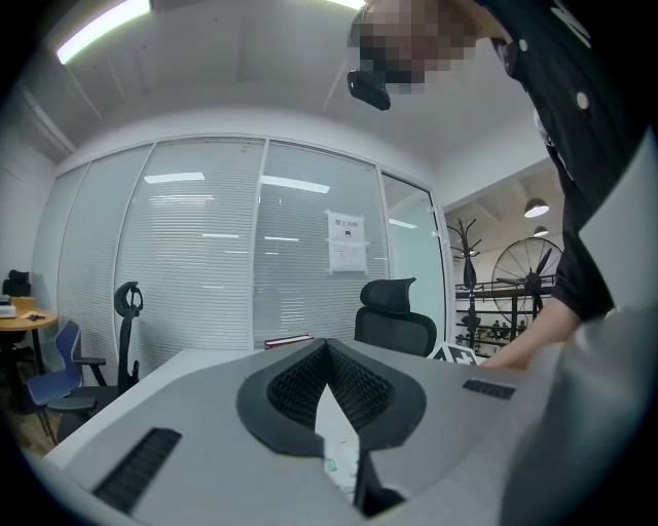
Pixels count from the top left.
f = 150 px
(1) Pick the farther one: pixel <258, 194> or pixel <317, 167>.
Solution: pixel <317, 167>
(2) depth of pixel <372, 233>
In centimeters, please.
Solution: 128.9 centimeters
(3) From the camera's viewpoint, is pixel <401, 271> closer in than pixel <344, 232>?
Solution: nope
(4) Hey, which is nearer the camera, pixel <239, 321> or pixel <340, 271>?
Solution: pixel <239, 321>
